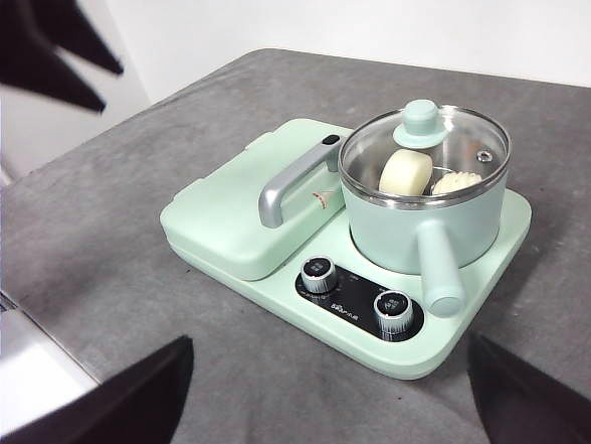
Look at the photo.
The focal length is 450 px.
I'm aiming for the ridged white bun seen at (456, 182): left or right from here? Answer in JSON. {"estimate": "right"}
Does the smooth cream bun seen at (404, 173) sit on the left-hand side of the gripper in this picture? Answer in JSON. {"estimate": false}
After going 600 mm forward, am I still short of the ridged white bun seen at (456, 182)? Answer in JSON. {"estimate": false}
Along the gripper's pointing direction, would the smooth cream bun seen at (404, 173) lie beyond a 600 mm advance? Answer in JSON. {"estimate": false}
